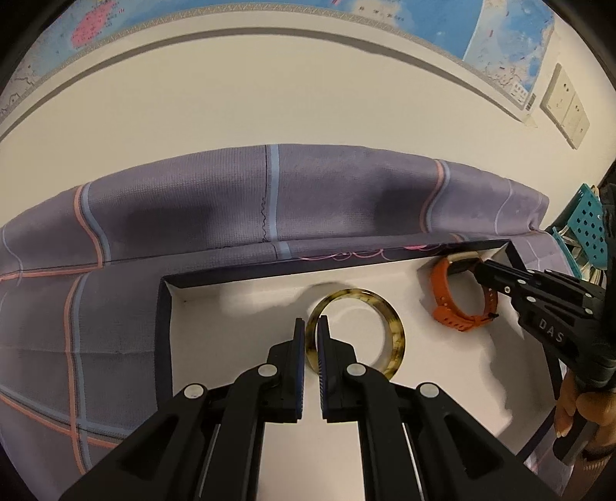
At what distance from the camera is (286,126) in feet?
0.517

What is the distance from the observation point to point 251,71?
0.113 metres

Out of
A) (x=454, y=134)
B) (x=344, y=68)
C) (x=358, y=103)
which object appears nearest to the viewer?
(x=344, y=68)

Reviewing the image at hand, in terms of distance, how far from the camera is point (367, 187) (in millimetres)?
194

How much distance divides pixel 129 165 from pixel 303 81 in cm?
15.1

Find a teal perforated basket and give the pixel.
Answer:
[589, 224]

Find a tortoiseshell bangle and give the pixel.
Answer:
[392, 326]

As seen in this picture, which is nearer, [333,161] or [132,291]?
[132,291]

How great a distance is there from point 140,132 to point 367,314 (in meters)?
0.211

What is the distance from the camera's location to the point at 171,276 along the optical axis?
0.113 meters

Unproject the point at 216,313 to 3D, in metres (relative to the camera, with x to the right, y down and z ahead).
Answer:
(-0.056, 0.028, 0.133)

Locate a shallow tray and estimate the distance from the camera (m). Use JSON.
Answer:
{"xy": [166, 305], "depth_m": 0.109}

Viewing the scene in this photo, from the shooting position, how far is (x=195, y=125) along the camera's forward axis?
13.5cm

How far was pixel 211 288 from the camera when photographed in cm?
12.8

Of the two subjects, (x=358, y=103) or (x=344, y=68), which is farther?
(x=358, y=103)

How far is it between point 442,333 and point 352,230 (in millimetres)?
127

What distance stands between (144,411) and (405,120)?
29.0 centimetres

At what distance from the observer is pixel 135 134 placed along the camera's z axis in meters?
0.120

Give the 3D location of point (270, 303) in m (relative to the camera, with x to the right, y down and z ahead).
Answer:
(-0.023, 0.022, 0.141)

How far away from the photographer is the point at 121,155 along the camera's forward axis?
0.420 feet
